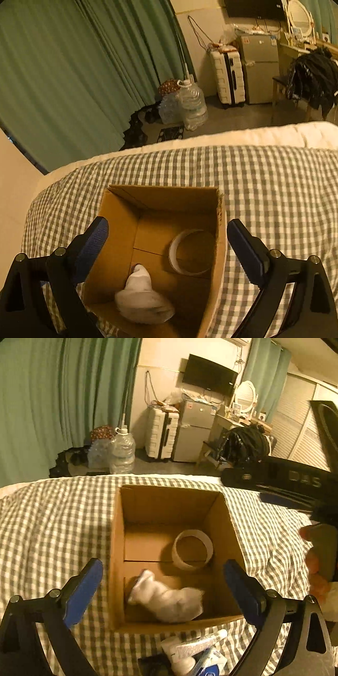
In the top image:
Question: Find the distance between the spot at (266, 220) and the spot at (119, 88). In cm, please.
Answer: 207.9 centimetres

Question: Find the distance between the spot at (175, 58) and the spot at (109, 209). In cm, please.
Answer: 202.7 centimetres

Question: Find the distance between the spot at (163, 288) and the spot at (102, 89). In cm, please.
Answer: 175.1 centimetres

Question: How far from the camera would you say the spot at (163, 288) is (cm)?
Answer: 22.5 centimetres

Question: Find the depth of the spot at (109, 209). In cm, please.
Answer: 25.4 centimetres

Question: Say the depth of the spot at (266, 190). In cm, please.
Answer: 25.5 centimetres

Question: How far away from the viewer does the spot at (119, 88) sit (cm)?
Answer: 179.7 centimetres

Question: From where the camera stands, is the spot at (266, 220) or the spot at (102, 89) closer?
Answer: the spot at (266, 220)

